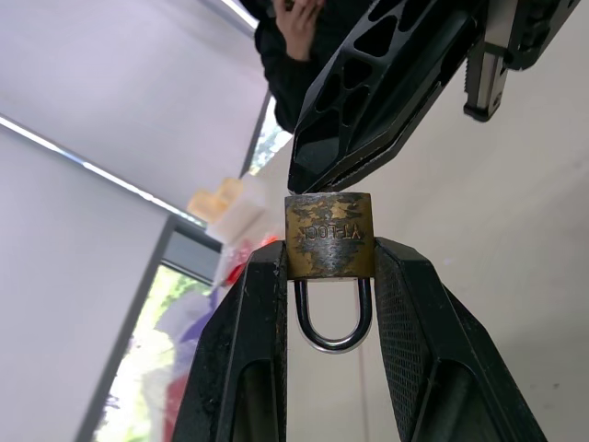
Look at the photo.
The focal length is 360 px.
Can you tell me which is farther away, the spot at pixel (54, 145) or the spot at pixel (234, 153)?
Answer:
The spot at pixel (234, 153)
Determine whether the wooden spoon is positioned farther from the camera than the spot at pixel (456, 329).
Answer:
No wooden spoon in view
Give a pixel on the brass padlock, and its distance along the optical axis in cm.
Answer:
(328, 235), 9.9cm
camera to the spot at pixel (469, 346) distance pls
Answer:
6.0cm
